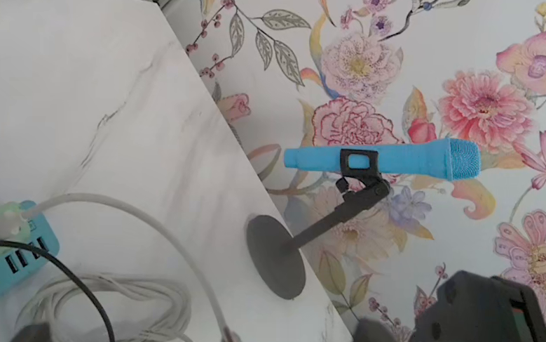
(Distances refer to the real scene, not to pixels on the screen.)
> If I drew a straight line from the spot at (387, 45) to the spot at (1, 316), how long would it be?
Approximately 641 mm
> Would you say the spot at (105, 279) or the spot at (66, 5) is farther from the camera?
The spot at (66, 5)
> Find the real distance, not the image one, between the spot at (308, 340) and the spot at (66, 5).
Approximately 531 mm
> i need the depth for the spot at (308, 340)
Approximately 683 mm
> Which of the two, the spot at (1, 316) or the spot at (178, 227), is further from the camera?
The spot at (178, 227)
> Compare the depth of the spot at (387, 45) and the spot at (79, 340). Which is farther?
The spot at (387, 45)
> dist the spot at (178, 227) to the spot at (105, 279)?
Approximately 185 mm
